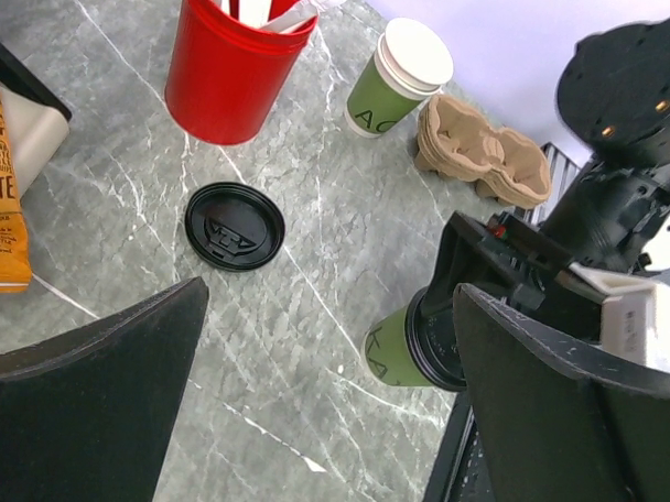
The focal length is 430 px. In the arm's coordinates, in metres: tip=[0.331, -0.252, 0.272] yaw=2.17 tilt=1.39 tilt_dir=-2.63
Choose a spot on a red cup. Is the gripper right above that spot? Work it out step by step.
Red cup: at (229, 67)
Where the gripper would land: (199, 391)
Gap right in the image ~ -0.037 m, after correcting for the viewing angle (in raw pixels, the point is right of the landing spot)
Gap up in the image ~ 0.241 m
Image right, in the arm's axes = (cos(yaw), sin(yaw)) = (cos(2.17), sin(2.17)) = (-0.564, 0.826)
Image up, in the arm's axes = (-sin(yaw), cos(yaw)) = (-0.826, -0.564)
Move = gap right * image right + gap up * image up = -0.037 * (-0.564, 0.826) + 0.241 * (-0.826, -0.564) = (-0.178, -0.166) m
Goal = tip + move = (0.331, -0.252) + (-0.178, -0.166) = (0.153, -0.418) m
Distance to move = sqrt((-0.178)**2 + (-0.166)**2) = 0.243 m
Lined up (within 0.02 m)? 0.243 >= 0.02, so no
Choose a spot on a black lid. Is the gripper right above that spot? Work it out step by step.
Black lid: at (234, 226)
Where the gripper would land: (199, 391)
Gap right in the image ~ 0.004 m
Gap up in the image ~ 0.148 m
Image right, in the arm's axes = (cos(yaw), sin(yaw)) = (cos(2.17), sin(2.17)) = (-0.564, 0.826)
Image up, in the arm's axes = (-sin(yaw), cos(yaw)) = (-0.826, -0.564)
Move = gap right * image right + gap up * image up = 0.004 * (-0.564, 0.826) + 0.148 * (-0.826, -0.564) = (-0.125, -0.080) m
Goal = tip + move = (0.331, -0.252) + (-0.125, -0.080) = (0.206, -0.332) m
Distance to move = sqrt((-0.125)**2 + (-0.080)**2) = 0.148 m
Lined up (within 0.02 m)? 0.148 >= 0.02, so no
